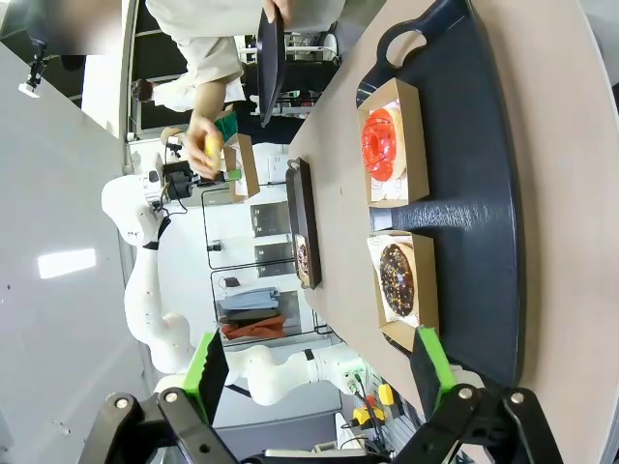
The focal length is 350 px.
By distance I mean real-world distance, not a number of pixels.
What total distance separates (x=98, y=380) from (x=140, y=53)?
405.9 centimetres

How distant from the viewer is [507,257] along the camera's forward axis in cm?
27.1

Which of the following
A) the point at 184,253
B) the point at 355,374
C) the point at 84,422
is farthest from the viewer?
the point at 184,253

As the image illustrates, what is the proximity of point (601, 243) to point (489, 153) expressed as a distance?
0.431 feet

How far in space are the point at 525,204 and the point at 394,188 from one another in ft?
0.599

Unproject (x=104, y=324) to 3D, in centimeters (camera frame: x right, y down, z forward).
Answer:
(-216.5, 87.8, 318.1)

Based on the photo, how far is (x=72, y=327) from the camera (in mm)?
2488

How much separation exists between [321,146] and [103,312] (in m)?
3.374

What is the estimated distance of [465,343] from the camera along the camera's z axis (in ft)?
1.122

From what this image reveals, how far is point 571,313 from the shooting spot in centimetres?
20.8

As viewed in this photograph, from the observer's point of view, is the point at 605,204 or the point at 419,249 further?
the point at 419,249

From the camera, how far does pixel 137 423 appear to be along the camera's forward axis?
0.273 feet

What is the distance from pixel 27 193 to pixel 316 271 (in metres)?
2.431

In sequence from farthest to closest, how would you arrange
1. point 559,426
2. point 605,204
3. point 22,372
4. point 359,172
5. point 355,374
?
point 22,372 → point 355,374 → point 359,172 → point 559,426 → point 605,204

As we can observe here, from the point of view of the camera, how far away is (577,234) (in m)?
0.199

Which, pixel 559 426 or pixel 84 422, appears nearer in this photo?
pixel 559 426

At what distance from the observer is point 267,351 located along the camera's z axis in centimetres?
116.9

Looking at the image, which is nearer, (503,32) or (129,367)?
(503,32)

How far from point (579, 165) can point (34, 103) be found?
10.598 ft

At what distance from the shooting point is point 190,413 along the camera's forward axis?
0.084 meters

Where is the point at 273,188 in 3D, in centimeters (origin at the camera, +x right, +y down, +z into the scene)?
(-50.1, -69.0, 462.2)

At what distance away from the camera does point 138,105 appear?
441.6 cm

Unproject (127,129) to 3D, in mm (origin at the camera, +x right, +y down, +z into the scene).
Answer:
(-2596, -1580, 4322)
